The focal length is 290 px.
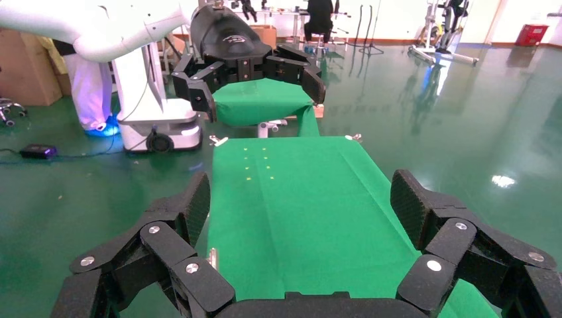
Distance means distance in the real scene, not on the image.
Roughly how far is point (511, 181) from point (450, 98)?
57.24 inches

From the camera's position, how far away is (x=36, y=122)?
230.1cm

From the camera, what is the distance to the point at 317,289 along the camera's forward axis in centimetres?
58.8

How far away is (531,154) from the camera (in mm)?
2182

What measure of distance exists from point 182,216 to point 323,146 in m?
0.988

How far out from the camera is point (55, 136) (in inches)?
83.23

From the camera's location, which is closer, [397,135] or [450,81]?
[397,135]

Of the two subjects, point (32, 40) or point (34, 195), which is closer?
point (34, 195)

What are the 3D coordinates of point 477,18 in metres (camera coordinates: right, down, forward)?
(3.397, -2.504, 4.994)

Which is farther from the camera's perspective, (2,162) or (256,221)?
(2,162)

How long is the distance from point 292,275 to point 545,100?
3.808 metres

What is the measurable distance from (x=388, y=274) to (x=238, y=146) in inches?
26.31

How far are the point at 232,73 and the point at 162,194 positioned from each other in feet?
4.801

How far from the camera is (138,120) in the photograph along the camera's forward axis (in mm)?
1835

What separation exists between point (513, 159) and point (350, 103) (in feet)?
4.665

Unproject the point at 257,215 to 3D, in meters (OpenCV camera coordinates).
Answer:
(-0.067, 0.141, 0.765)

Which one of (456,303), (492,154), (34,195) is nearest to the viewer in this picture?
(456,303)

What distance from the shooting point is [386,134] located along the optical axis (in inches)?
94.98

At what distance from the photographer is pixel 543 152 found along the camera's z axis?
220.8 centimetres

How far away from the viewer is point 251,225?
734 mm

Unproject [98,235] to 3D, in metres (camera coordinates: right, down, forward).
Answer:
(-0.871, 0.346, 1.353)

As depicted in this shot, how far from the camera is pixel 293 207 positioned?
79.8 cm

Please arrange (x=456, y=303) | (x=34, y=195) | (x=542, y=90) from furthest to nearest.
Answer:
(x=542, y=90)
(x=34, y=195)
(x=456, y=303)
